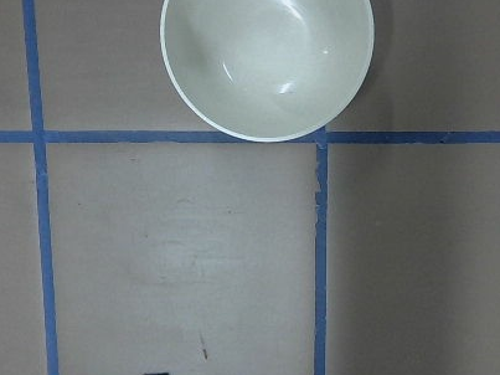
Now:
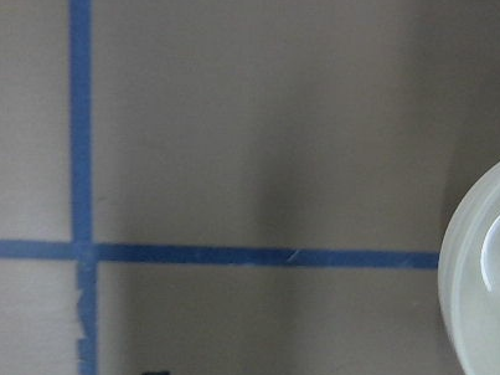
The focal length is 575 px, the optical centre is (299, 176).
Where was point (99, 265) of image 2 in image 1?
[331, 144]
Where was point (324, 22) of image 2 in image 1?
out of view
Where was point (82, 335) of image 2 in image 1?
[321, 188]
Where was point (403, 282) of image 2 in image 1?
out of view
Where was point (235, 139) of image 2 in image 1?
[409, 64]
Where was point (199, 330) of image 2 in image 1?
[390, 184]
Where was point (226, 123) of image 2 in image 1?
[403, 54]
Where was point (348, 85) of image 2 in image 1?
[478, 25]
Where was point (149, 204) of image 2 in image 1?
[359, 106]
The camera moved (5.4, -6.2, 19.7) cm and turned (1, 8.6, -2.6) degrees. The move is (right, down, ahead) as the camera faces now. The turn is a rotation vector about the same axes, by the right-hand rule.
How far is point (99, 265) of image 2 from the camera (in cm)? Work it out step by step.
Same point in image 1: (331, 144)
Lens distortion: small
Without the rotation = (331, 144) rotated by (-1, -8.6, 2.6) degrees = (246, 154)
Shift in x = 246 - 99 = 147 px
Pixels from centre = 246 - 299 = -53 px
Depth = (focal length * move right - pixels from centre * move ahead) / shift = (575 * 5.4 - (-53) * 19.7) / 147 = (3105 - (-1044.1)) / 147 = 4149.1 / 147 = 28.2 cm
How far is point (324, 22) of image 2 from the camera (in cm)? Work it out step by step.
Same point in image 1: out of view, so can't triangulate
Depth ≈ 28.3 cm
